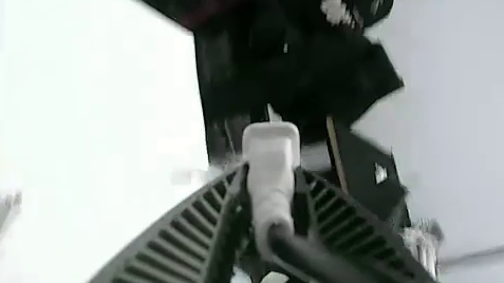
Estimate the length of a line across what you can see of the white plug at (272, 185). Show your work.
Actual size: about 1.1 cm
Edges: (247, 185), (294, 185)
Size in the image = 294 - 247 = 47 px
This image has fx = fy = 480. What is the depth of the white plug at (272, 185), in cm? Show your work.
Distance = focal length * actual size / size in the image = 480 * 1.1 / 47 = 11.2 cm
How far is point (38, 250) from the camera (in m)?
0.45
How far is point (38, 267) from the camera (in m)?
0.44
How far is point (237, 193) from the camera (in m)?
0.11
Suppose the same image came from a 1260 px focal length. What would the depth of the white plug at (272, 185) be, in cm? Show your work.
Distance = focal length * actual size / size in the image = 1260 * 1.1 / 47 = 29.5 cm
